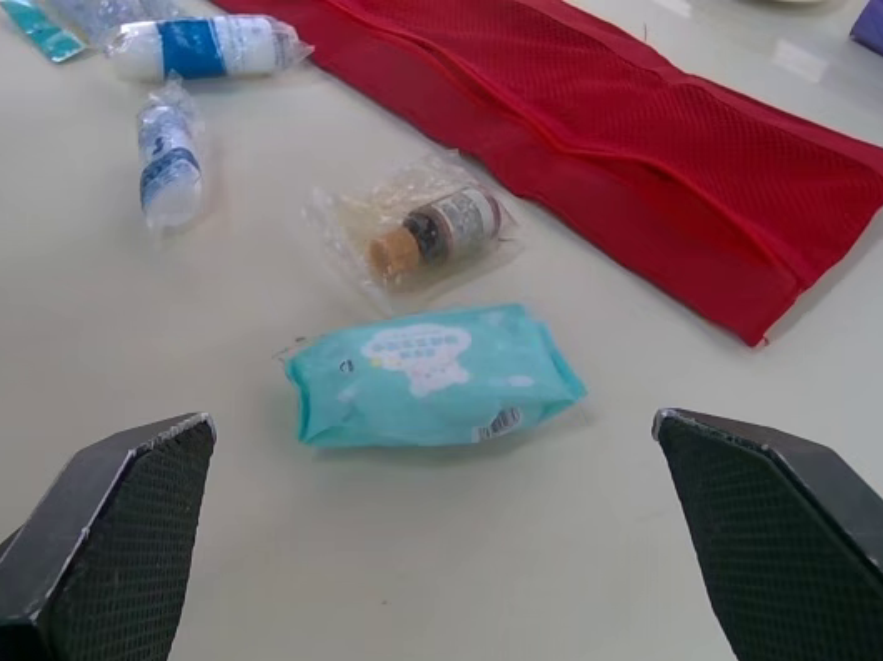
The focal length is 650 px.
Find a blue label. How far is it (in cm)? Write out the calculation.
Pixel: (189, 40)
Endpoints: (163, 52), (216, 45)
Size in pixels = √((216 - 163)² + (52 - 45)²) = 53 px
True size ≈ 2.9 cm
Distance = focal length × true size / size in pixels = 650 × 2.9 / 53 = 35.6 cm
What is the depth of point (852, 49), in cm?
46.0
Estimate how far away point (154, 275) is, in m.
0.278
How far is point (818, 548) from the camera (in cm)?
6.5
